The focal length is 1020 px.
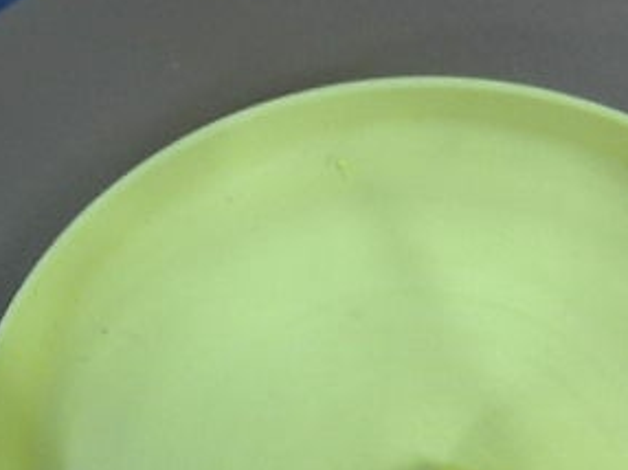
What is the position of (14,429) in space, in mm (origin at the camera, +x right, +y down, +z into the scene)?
(-63, 41, 211)

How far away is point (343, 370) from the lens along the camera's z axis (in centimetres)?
20.6

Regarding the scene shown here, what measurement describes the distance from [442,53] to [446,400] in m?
0.068

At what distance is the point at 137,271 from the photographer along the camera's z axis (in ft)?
0.676

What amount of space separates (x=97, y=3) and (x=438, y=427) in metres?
0.109

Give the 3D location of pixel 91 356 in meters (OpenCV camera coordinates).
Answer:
(-0.047, 0.026, 0.210)

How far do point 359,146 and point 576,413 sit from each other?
69 millimetres

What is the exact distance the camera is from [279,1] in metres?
0.201

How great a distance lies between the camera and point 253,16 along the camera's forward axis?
20.2 centimetres

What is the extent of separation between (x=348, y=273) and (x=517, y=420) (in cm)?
4.5

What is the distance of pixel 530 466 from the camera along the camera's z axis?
20.5 cm

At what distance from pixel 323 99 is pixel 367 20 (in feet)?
0.065

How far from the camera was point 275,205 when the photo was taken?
0.202 m

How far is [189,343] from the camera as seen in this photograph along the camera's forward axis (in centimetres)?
20.9

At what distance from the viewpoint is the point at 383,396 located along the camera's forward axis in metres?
0.206

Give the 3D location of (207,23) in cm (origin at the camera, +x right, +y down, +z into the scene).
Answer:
(-2.1, -4.2, 20.4)

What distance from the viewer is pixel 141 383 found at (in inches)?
8.33

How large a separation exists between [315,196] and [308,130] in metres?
0.013
